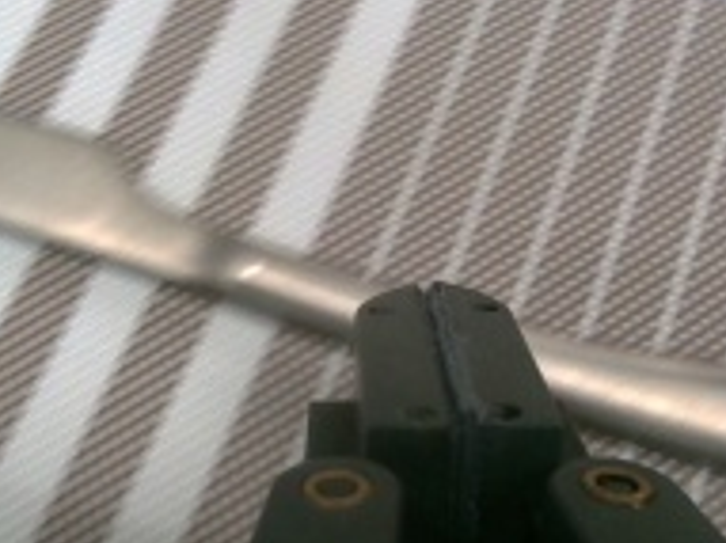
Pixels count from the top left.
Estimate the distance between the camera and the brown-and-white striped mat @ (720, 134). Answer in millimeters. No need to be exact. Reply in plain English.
Looking through the camera, the brown-and-white striped mat @ (720, 134) is about 157 millimeters away.
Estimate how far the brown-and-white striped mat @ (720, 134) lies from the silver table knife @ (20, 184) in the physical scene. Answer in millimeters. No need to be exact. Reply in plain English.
In the real scene, the silver table knife @ (20, 184) and the brown-and-white striped mat @ (720, 134) are separated by 129 millimeters, point to point.
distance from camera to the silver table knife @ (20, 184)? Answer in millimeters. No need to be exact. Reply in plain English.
The distance from the camera to the silver table knife @ (20, 184) is 149 millimeters.
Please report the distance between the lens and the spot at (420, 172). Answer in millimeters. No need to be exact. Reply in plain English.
In camera coordinates, the spot at (420, 172) has a depth of 153 millimeters.
